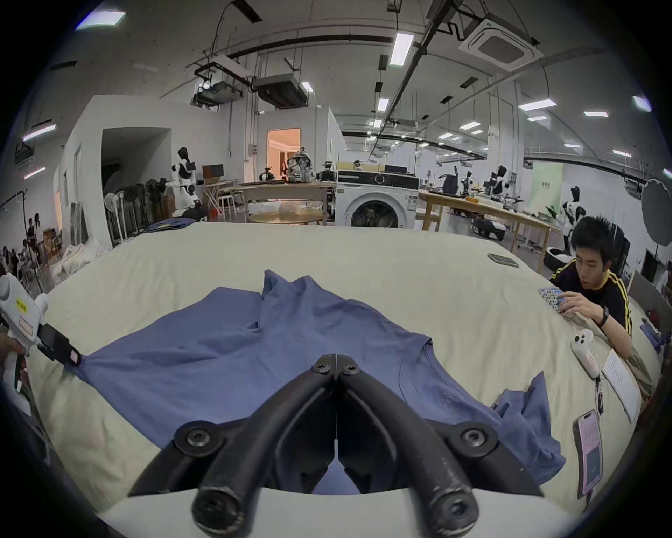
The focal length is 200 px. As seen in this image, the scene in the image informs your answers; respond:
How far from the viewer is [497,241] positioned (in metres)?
3.179

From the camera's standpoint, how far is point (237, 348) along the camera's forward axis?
0.876 feet

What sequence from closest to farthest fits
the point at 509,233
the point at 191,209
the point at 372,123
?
1. the point at 191,209
2. the point at 509,233
3. the point at 372,123

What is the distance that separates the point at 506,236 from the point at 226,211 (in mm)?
6534

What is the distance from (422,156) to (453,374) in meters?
8.406

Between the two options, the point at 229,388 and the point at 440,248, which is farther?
the point at 440,248

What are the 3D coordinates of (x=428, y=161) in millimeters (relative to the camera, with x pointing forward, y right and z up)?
(6554, 3649, 4237)

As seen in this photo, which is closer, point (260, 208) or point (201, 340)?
point (201, 340)

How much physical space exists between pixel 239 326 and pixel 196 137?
6.065 metres

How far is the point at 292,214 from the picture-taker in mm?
1835

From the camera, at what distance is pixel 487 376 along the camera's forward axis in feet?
0.707

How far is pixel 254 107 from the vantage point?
4582 millimetres

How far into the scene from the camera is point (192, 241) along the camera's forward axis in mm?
677

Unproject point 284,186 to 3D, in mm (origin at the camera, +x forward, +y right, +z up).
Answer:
(1413, -398, 633)

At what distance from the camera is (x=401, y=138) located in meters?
6.479

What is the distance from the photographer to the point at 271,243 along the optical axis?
2.233 feet

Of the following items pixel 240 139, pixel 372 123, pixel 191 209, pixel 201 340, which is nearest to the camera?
pixel 201 340

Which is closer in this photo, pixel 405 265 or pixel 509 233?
pixel 405 265

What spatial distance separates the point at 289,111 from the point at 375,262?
6.755 meters

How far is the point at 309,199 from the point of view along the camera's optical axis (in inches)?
61.65

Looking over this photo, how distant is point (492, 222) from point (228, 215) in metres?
5.675

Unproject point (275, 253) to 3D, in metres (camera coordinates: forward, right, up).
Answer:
(0.606, -0.188, 0.050)

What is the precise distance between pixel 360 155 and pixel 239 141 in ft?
15.616
